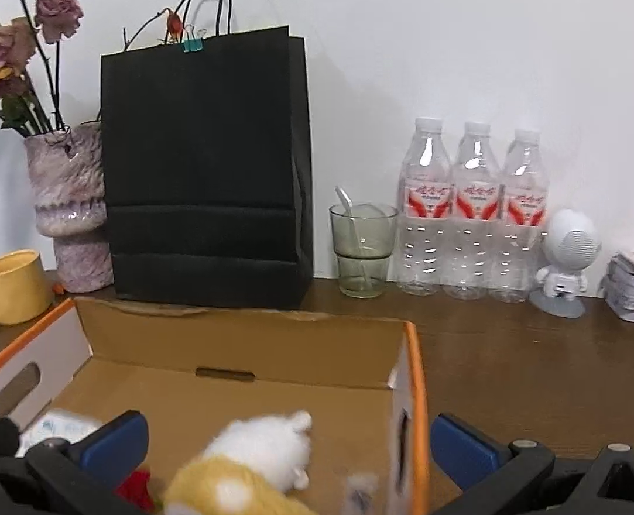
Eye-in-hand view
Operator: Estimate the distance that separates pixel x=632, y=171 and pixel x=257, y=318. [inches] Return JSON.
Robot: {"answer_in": 21.8}
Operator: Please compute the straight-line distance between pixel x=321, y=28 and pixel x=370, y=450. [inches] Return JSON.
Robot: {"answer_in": 19.3}
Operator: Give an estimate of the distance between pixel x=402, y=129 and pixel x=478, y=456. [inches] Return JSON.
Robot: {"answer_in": 19.7}
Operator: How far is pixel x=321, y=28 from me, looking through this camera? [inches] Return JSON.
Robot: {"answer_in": 20.1}
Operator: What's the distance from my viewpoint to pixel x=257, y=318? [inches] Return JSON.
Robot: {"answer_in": 14.4}
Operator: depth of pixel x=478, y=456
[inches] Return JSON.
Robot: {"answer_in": 3.8}
